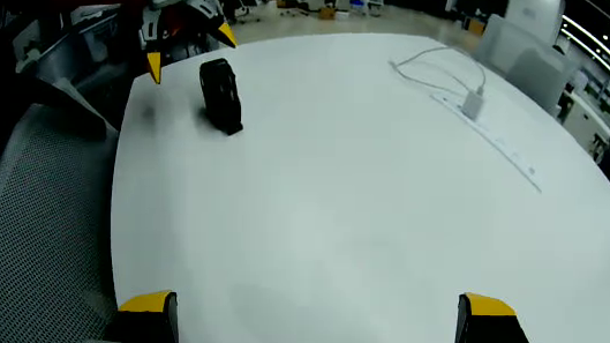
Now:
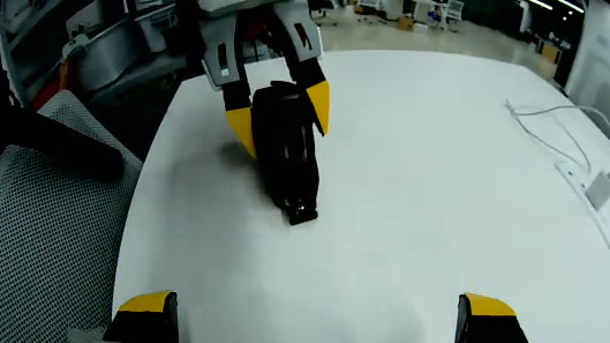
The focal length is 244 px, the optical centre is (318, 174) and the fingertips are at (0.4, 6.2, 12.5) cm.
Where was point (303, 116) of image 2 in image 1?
[230, 73]
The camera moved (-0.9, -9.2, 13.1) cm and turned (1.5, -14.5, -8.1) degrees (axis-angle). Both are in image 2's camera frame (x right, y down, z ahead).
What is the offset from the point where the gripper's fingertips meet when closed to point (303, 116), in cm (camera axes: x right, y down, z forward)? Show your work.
In image 1: (230, 73)
Lens distortion: too large to triangulate
Depth by eye ≈ 17.6 cm
Right of the camera = (x − centre x) × depth ÷ focal length = (303 − 318) × 17.6 ÷ 244 = -1.1 cm
Down from the camera = (y − centre y) × depth ÷ focal length = (116 − 174) × 17.6 ÷ 244 = -4.2 cm
From the fingertips = (right, down, depth) − fingertips = (-1.1, -4.2, 17.6) − (0.4, 6.2, 12.5) = (-1.5, -10.4, 5.1) cm
Between the fingers? no
